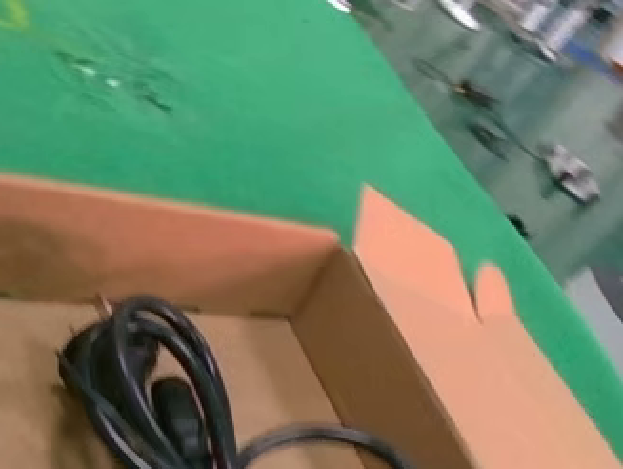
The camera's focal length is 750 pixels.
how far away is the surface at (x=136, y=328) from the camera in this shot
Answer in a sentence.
The surface at (x=136, y=328) has a depth from the camera of 25.5 centimetres.
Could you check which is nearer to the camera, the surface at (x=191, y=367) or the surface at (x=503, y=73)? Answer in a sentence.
In the comparison between the surface at (x=191, y=367) and the surface at (x=503, y=73), the closer to the camera is the surface at (x=191, y=367).
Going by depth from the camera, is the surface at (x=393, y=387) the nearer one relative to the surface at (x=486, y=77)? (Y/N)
Y.
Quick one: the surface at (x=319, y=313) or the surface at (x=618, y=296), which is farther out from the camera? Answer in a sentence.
Ranking the surface at (x=618, y=296) and the surface at (x=319, y=313) by depth, the farther comes out as the surface at (x=618, y=296).
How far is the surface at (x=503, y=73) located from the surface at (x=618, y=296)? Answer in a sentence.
A string stretched from the surface at (x=503, y=73) to the surface at (x=618, y=296) would measure 279.5 centimetres.
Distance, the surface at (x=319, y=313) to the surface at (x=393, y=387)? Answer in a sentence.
From the surface at (x=319, y=313) to the surface at (x=393, y=387) it is 5.8 centimetres.
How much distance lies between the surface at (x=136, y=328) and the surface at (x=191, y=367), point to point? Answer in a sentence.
A string stretched from the surface at (x=136, y=328) to the surface at (x=191, y=367) would measure 2.4 centimetres.
